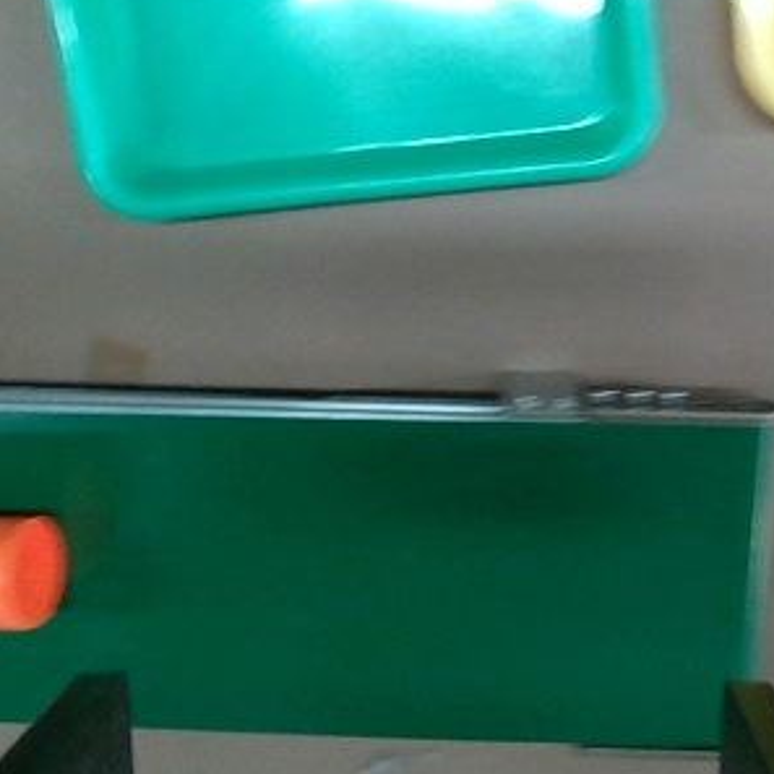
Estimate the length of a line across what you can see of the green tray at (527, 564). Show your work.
Real size ~ 15.0 cm
Edge pixels: (208, 727), (220, 396)
Size in pixels = sqrt((220 - 208)**2 + (727 - 396)**2) = 331 px
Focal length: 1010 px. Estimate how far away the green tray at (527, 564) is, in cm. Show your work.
Distance from the camera = focal length * real size / size in pixels = 1010 * 15.0 / 331 = 45.8 cm
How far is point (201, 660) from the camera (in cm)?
43.8
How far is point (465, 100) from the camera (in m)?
0.448
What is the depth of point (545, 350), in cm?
47.3
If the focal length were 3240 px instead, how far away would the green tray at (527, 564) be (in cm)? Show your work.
Distance from the camera = focal length * real size / size in pixels = 3240 * 15.0 / 331 = 146.8 cm
